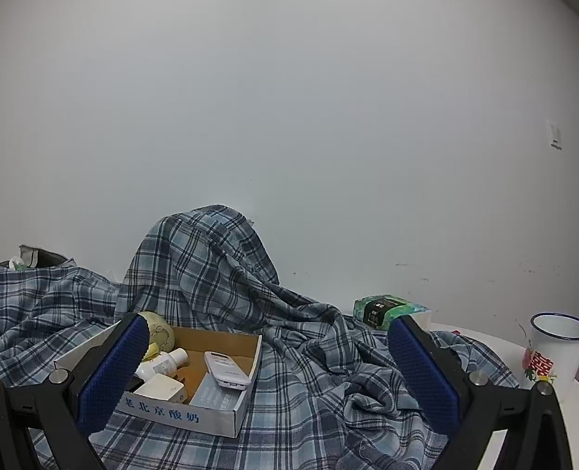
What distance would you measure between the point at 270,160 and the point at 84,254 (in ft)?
1.74

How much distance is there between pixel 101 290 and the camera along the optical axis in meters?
0.46

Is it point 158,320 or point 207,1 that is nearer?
point 158,320

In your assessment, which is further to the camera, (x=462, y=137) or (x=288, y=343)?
(x=462, y=137)

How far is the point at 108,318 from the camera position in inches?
17.09

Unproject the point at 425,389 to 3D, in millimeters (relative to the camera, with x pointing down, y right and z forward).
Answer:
(48, 44, 73)

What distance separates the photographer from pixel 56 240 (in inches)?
22.92

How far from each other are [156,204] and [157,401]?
472 mm

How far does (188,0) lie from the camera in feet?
1.77

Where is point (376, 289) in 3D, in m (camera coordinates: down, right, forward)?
(0.128, 0.205, 0.638)

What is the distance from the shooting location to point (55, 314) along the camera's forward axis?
36.7 centimetres

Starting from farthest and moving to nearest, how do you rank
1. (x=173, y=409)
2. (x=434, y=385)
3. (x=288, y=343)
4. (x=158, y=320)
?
(x=288, y=343)
(x=158, y=320)
(x=173, y=409)
(x=434, y=385)

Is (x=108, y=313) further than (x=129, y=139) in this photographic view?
No

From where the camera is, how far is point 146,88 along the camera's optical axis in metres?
0.56

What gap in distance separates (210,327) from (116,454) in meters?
0.29

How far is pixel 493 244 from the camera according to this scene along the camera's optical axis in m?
0.65

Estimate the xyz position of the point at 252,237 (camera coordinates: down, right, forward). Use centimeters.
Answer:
(0.5, -6.6, 50.6)

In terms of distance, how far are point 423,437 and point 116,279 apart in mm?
692

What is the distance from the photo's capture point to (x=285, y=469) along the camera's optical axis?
19.0 centimetres

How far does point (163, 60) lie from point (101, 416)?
747 mm

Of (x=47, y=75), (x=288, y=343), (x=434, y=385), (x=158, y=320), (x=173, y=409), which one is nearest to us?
(x=434, y=385)

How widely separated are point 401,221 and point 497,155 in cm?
38.4

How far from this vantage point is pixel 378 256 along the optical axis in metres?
0.63
